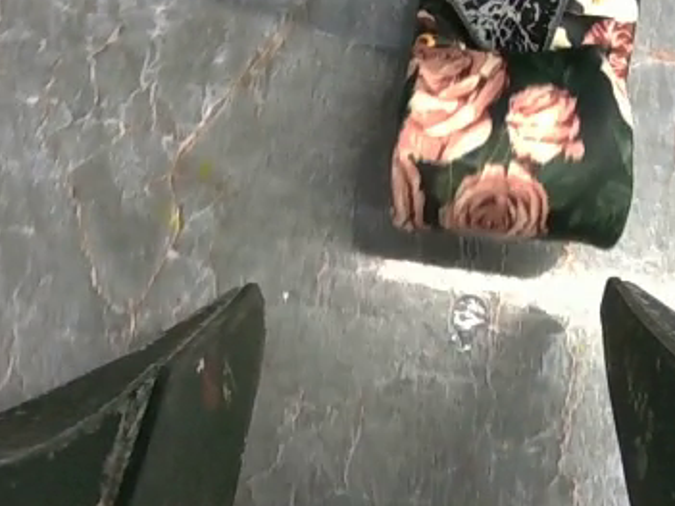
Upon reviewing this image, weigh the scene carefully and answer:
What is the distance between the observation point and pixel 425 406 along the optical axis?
0.160 metres

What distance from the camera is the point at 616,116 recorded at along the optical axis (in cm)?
13.6

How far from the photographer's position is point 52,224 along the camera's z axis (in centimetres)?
16.1

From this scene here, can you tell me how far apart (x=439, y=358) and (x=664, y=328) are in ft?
0.190

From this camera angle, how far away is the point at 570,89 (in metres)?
0.138

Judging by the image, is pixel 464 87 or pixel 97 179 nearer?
pixel 464 87

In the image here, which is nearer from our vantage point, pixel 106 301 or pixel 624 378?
pixel 624 378

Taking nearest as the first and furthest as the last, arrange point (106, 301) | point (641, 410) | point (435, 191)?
point (641, 410), point (435, 191), point (106, 301)

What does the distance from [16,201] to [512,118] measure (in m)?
0.101

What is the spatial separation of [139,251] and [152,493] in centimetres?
7.1

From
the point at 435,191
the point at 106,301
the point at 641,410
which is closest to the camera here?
the point at 641,410

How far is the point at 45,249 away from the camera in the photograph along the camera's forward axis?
161mm

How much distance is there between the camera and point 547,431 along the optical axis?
16.0cm

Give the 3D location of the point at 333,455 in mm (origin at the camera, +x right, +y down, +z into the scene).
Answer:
(0, 41, 157)

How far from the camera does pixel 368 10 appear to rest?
173mm

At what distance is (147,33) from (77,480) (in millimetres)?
115

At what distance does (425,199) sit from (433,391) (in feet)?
0.145

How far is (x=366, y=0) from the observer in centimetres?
17.4

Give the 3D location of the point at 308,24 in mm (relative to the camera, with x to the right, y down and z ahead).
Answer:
(-6, -52, 172)

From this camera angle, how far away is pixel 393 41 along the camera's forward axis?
0.172m

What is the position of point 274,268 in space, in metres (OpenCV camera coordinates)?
(-0.013, 0.003, 0.163)

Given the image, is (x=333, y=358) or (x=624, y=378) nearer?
(x=624, y=378)

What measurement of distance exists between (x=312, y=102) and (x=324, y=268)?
37mm
